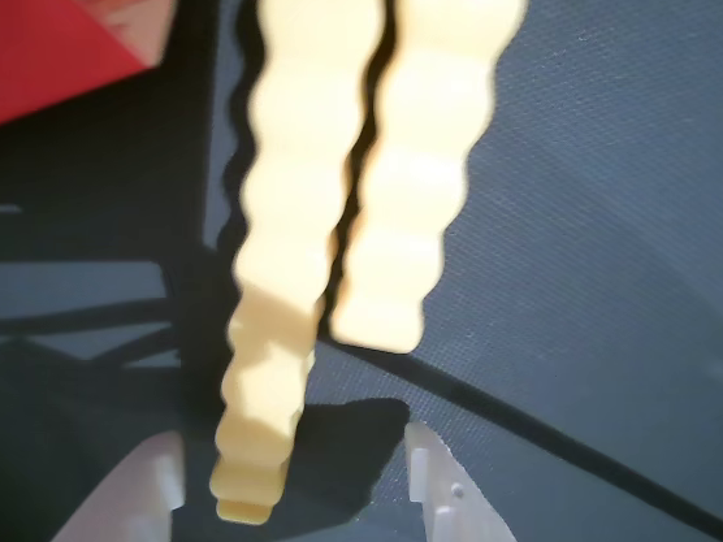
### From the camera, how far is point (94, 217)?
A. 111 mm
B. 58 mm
A

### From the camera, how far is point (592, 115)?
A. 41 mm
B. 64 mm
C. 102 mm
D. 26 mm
C

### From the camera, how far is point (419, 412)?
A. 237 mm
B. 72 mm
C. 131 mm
C

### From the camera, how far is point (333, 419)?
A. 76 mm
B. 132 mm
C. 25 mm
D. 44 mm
B

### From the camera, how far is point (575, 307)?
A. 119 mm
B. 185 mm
A

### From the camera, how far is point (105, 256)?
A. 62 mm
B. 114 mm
B

